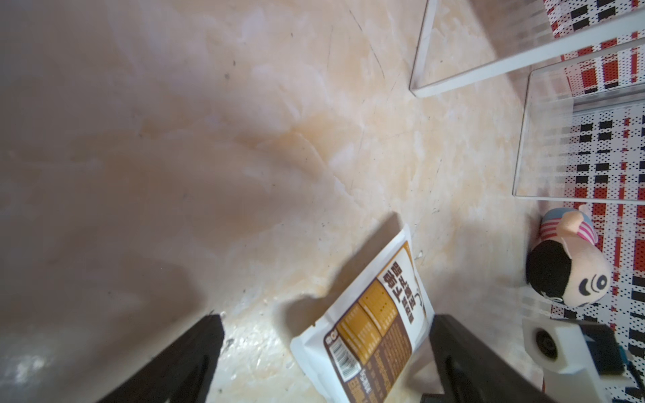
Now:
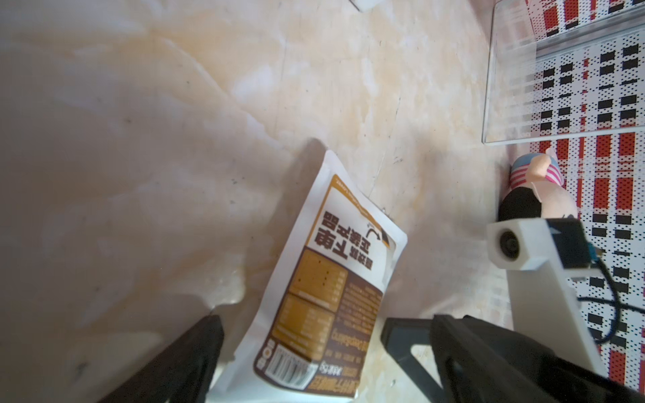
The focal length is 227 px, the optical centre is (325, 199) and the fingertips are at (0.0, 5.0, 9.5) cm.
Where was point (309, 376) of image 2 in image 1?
[353, 373]
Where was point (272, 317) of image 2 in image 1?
[340, 315]
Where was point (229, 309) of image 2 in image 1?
[313, 300]
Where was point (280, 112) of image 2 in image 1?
[355, 175]
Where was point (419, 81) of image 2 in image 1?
[458, 144]
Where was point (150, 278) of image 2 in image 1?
[270, 287]
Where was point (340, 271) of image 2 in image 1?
[393, 308]
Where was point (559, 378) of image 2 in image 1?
out of view
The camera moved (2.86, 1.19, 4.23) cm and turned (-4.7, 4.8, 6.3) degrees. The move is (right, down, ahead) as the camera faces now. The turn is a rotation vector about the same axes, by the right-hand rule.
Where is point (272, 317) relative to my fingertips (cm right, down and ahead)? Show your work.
Same point in image 1: (340, 315)
Lens distortion: small
With the camera's turn undone = (340, 315) rotated by (4.7, -4.8, -6.3) degrees = (332, 291)
Shift in x = 332 - 272 = 60 px
Pixels from centre = 332 - 325 = 7 px
Depth = (focal length * move right - pixels from centre * move ahead) / shift = (227 * 2.86 - 7 * 4.23) / 60 = (649.22 - 29.61) / 60 = 619.61 / 60 = 10.3 cm
Right of the camera ≈ -2.4 cm
Down from the camera ≈ 5.1 cm
Offset = (right, down, depth) - fingertips = (-2.4, 5.1, 10.3) - (0.0, 5.0, 9.5) = (-2.4, 0.1, 0.8) cm
Between the fingers? maybe
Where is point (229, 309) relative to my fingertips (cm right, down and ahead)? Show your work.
Same point in image 1: (313, 300)
Lens distortion: small
With the camera's turn undone = (313, 300) rotated by (4.7, -4.8, -6.3) degrees = (304, 281)
Shift in x = 304 - 229 = 75 px
Pixels from centre = 304 - 325 = -21 px
Depth = (focal length * move right - pixels from centre * move ahead) / shift = (227 * 2.86 - (-21) * 4.23) / 75 = (649.22 - (-88.83)) / 75 = 738.05 / 75 = 9.8 cm
Right of the camera ≈ -4.2 cm
Down from the camera ≈ 4.5 cm
Offset = (right, down, depth) - fingertips = (-4.2, 4.5, 9.8) - (0.0, 5.0, 9.5) = (-4.2, -0.5, 0.3) cm
Between the fingers? maybe
